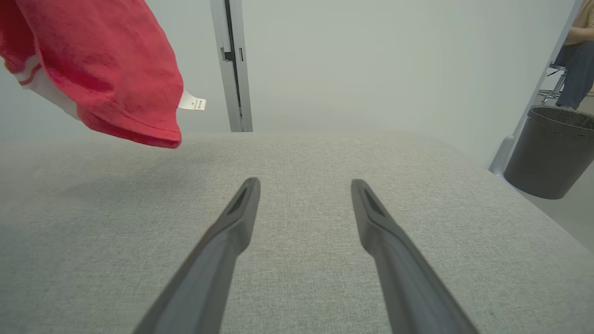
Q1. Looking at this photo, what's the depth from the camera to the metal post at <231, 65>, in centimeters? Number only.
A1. 68.5

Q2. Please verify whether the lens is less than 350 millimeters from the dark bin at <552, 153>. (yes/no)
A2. No.

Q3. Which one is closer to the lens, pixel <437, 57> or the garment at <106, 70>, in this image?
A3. garment at <106, 70>

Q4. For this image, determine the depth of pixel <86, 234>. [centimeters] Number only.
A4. 23.0

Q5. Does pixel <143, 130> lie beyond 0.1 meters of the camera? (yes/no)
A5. Yes.

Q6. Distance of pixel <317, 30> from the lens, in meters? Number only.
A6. 0.645

